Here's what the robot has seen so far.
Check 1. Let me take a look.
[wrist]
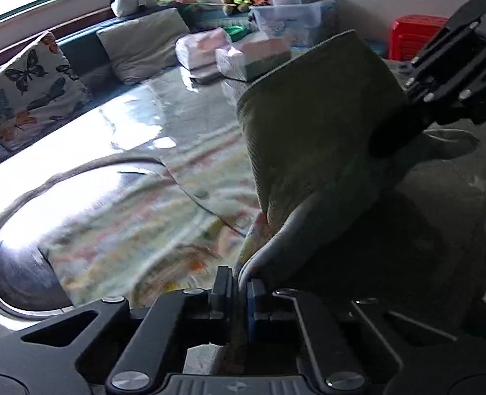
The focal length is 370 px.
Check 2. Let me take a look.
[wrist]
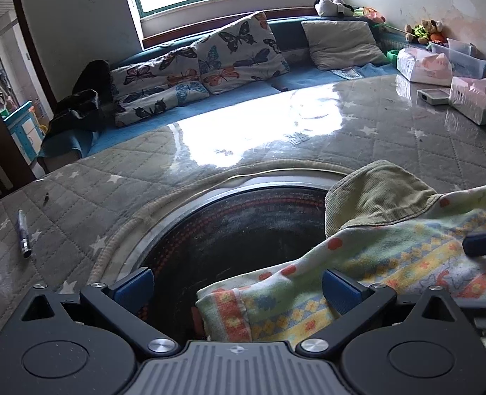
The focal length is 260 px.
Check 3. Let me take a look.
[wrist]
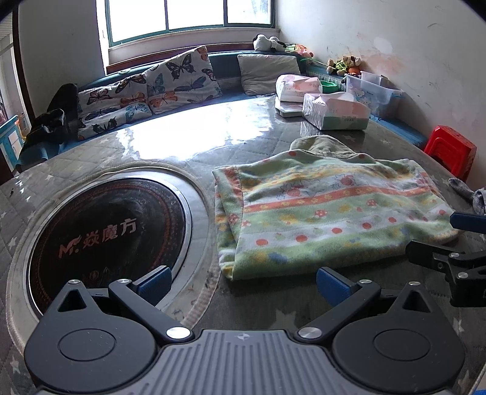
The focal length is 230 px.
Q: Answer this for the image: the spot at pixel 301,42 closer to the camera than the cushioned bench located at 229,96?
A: Nope.
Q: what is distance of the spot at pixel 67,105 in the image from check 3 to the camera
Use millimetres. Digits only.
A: 1154
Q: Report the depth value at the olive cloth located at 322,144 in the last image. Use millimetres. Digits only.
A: 303
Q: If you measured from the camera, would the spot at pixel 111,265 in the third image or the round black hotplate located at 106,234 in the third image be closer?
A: spot at pixel 111,265 in the third image
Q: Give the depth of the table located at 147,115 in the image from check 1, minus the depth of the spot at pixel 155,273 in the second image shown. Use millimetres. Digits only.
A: 388
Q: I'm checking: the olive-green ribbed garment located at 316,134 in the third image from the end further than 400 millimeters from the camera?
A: Nope.
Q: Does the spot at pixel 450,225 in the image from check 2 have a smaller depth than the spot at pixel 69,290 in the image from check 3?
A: Nope.
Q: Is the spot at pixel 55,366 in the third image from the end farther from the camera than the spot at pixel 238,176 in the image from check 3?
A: Nope.
